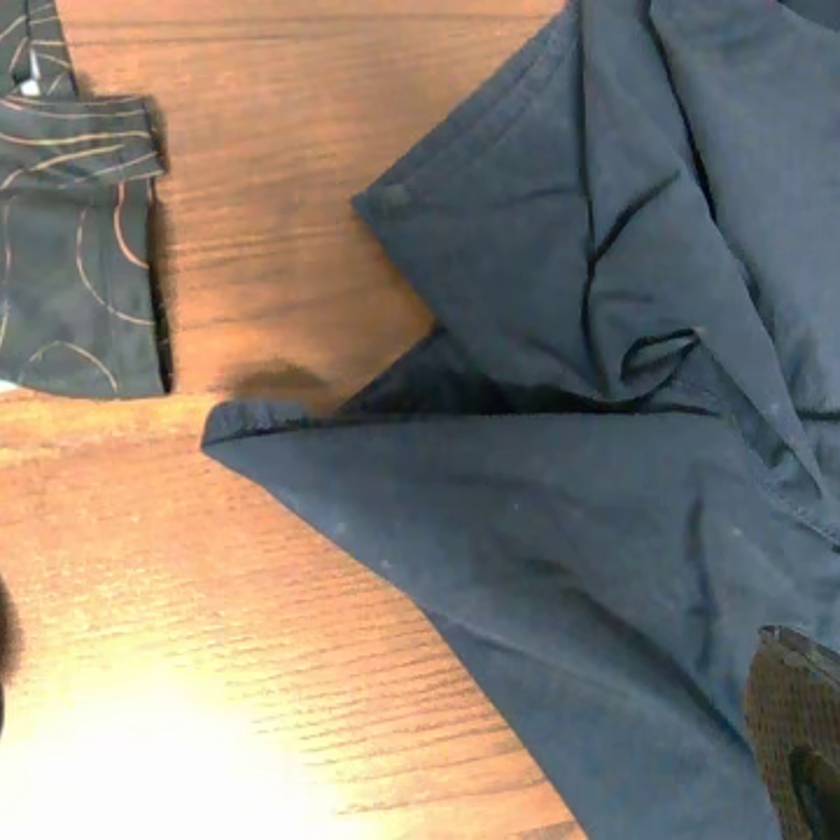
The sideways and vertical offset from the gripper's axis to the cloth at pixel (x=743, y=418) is 15.8 cm to the right and 6.2 cm down.
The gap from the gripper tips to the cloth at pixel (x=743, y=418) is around 27.7 cm.
